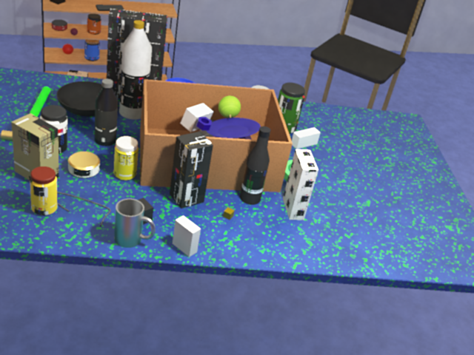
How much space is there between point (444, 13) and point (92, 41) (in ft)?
8.91

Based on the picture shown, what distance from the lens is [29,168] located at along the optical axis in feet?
5.37

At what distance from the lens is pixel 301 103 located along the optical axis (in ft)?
6.59

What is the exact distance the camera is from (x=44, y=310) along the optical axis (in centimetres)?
229.7

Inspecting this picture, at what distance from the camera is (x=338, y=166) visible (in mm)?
1952

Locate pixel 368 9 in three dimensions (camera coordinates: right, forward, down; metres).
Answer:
(0.747, 3.534, -0.954)

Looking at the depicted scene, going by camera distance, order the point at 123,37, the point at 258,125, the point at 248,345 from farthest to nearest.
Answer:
1. the point at 248,345
2. the point at 123,37
3. the point at 258,125

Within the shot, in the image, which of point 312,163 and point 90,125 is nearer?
point 312,163

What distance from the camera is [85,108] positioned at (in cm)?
198.8

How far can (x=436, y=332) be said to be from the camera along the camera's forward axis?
251.4cm

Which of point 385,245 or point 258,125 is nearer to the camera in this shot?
point 385,245

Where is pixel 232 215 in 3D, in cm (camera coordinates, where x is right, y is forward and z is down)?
(-1.3, 166.5, 10.2)

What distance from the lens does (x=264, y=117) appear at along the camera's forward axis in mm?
1982

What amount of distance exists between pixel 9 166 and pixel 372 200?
103.5cm

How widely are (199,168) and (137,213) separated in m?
0.20

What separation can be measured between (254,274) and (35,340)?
104.6cm

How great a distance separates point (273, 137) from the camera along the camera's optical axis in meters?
1.87

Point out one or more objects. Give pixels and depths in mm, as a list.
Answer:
- box (194, 116): 1807 mm
- mug (130, 225): 1476 mm
